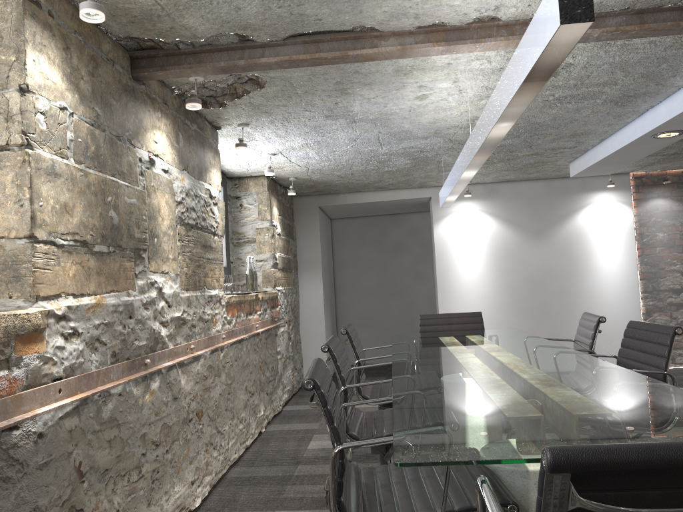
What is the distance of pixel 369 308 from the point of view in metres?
8.05

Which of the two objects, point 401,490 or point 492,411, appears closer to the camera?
point 492,411

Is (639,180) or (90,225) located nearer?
(90,225)

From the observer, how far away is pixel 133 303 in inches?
94.2

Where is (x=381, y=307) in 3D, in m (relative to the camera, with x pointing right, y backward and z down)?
(0.55, -8.04, 0.70)

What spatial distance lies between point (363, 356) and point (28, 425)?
91.6 inches

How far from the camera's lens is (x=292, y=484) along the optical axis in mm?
3301

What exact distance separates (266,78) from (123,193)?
3.26 feet

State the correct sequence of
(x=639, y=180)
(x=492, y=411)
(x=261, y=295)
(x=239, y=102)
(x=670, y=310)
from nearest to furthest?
1. (x=492, y=411)
2. (x=239, y=102)
3. (x=261, y=295)
4. (x=670, y=310)
5. (x=639, y=180)

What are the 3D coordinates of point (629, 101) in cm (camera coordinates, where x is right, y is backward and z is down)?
(182, -374, -98)

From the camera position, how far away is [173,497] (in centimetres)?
267

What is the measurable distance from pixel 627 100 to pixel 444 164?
1.93m

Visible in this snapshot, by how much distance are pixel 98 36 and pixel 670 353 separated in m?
2.67

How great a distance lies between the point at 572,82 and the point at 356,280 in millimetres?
5084

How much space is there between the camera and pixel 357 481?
199cm

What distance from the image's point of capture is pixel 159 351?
8.74ft

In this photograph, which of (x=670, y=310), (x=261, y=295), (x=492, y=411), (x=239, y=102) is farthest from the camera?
(x=670, y=310)

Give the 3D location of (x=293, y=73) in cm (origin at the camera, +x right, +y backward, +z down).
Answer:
(-24, -292, -90)

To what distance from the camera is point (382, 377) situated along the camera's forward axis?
6844 millimetres

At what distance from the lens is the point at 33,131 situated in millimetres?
1806

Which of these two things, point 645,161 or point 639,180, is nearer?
point 645,161

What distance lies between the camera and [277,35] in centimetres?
247

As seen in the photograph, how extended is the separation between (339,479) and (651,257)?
18.1ft
